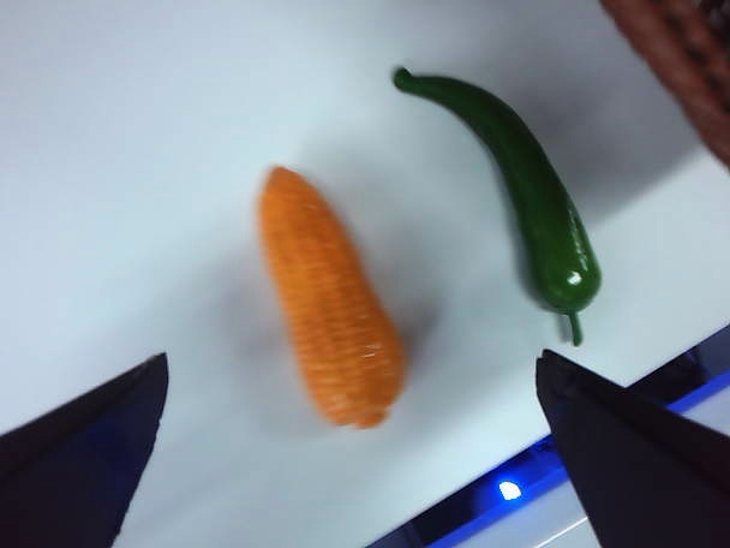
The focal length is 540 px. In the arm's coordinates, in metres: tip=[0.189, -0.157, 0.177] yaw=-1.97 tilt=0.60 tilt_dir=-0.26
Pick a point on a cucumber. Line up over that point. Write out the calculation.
Cucumber: at (527, 200)
Spot straight below the gripper: (380, 379)
Offset right in the picture: about 0.075 m
Offset up in the picture: about 0.088 m
Picture right, in the arm's axes = (cos(yaw), sin(yaw)) = (cos(-1.97), sin(-1.97)) = (-0.389, -0.921)
Picture up, in the arm's axes = (-sin(yaw), cos(yaw)) = (0.921, -0.389)
Move = offset right * picture right + offset up * picture up = 0.075 * (-0.389, -0.921) + 0.088 * (0.921, -0.389) = (0.052, -0.103) m
New position = tip + move = (0.189, -0.157) + (0.052, -0.103) = (0.241, -0.260) m
Length of the move = sqrt(0.052^2 + (-0.103)^2) = 0.115 m
Lined up to begin with (within 0.02 m)? 0.115 >= 0.02, so no
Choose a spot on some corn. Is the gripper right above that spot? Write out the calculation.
Corn: at (329, 303)
Spot straight below the gripper: (380, 379)
Offset right in the picture: about -0.023 m
Offset up in the picture: about 0.035 m
Picture right, in the arm's axes = (cos(yaw), sin(yaw)) = (cos(-1.97), sin(-1.97)) = (-0.389, -0.921)
Picture up, in the arm's axes = (-sin(yaw), cos(yaw)) = (0.921, -0.389)
Move = offset right * picture right + offset up * picture up = -0.023 * (-0.389, -0.921) + 0.035 * (0.921, -0.389) = (0.041, 0.008) m
New position = tip + move = (0.189, -0.157) + (0.041, 0.008) = (0.230, -0.149) m
Length of the move = sqrt(0.041^2 + 0.008^2) = 0.042 m
Lined up (within 0.02 m)? 0.042 >= 0.02, so no
